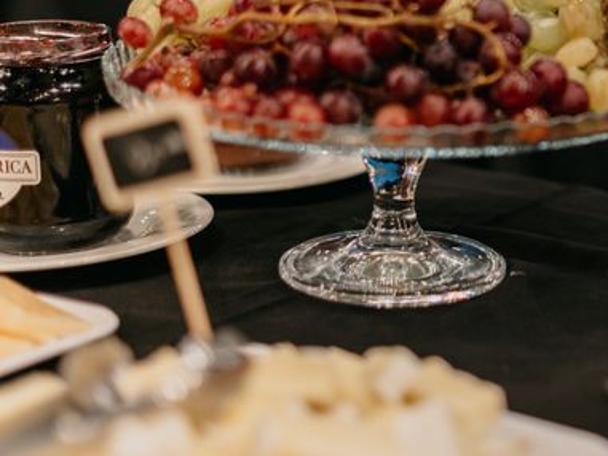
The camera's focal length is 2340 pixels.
> From where the camera stands, is the chalkboard stake at pixel (184, 275) or the glass cake stand at pixel (394, 180) closer? Tell me briefly.
The chalkboard stake is closest.
> Distance from the glass cake stand at pixel (394, 180) to the chalkboard stake at pixel (184, 275), in meters? Tell me briefly.
0.24 m or so.
